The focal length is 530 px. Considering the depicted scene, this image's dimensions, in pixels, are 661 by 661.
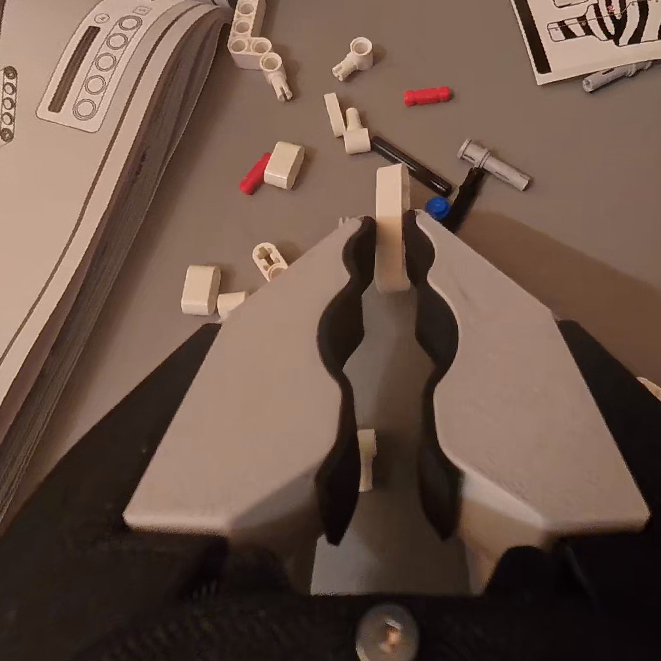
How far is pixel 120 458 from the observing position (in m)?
0.078

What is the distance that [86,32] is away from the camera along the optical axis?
0.168 m

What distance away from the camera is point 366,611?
0.182ft

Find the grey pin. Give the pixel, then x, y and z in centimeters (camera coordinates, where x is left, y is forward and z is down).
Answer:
(493,164), at (-5.3, 15.9, -5.4)

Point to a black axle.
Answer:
(411,161)

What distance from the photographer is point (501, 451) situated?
0.238 ft

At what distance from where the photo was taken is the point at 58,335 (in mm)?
168

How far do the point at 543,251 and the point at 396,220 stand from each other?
50 millimetres

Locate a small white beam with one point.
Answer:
(393, 205)

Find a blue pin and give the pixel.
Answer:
(438, 205)

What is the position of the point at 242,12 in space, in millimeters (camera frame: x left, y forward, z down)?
(30, 183, -115)

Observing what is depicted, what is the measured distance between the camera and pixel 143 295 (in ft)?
0.566

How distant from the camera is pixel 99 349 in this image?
0.561ft

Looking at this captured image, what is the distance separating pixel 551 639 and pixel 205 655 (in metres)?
0.032

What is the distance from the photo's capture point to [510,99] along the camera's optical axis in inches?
6.61

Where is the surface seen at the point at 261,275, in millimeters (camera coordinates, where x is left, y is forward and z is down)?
(20, 168, -19)

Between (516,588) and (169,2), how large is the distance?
0.196 metres
